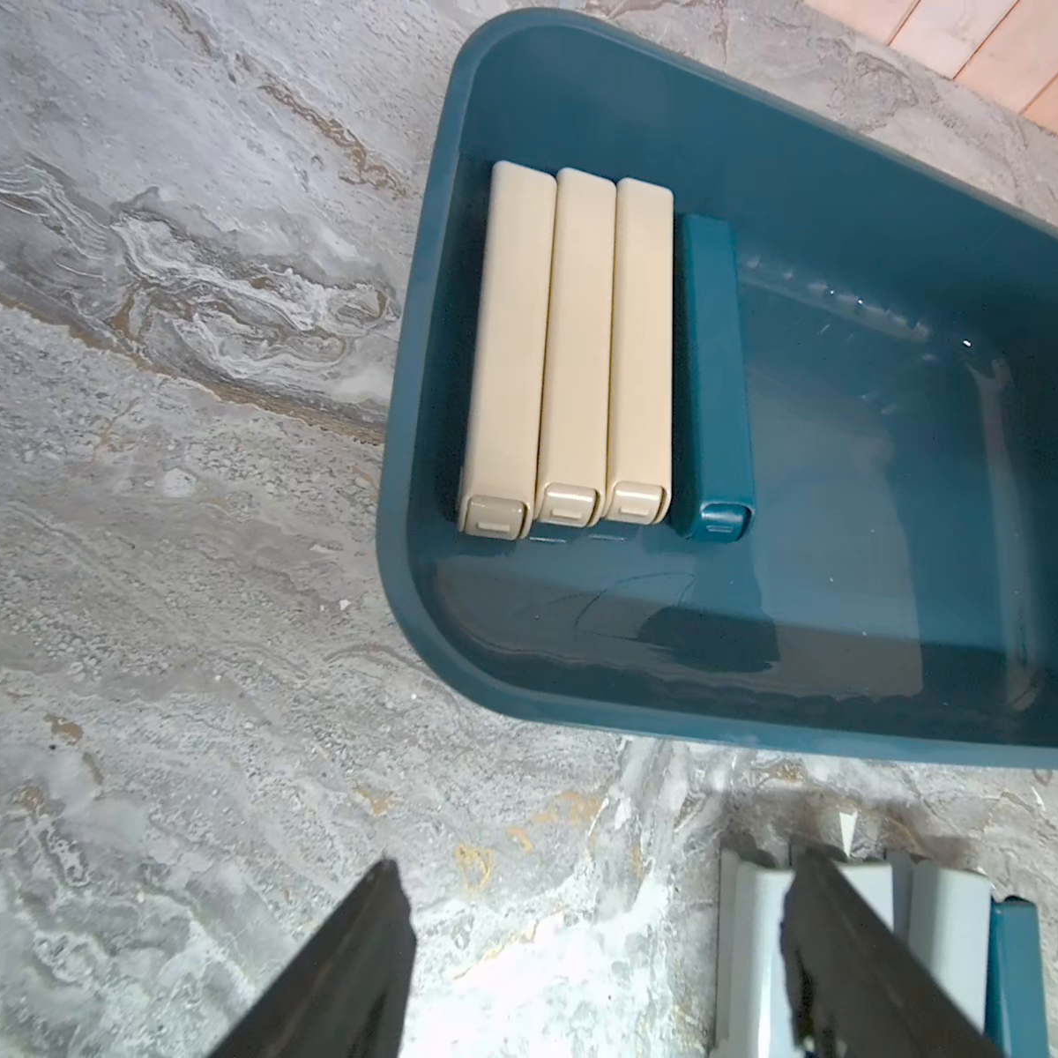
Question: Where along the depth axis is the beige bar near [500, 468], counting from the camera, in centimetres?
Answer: 21.6 centimetres

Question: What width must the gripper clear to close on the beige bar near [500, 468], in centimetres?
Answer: 2.6 centimetres

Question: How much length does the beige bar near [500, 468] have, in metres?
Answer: 0.141 metres

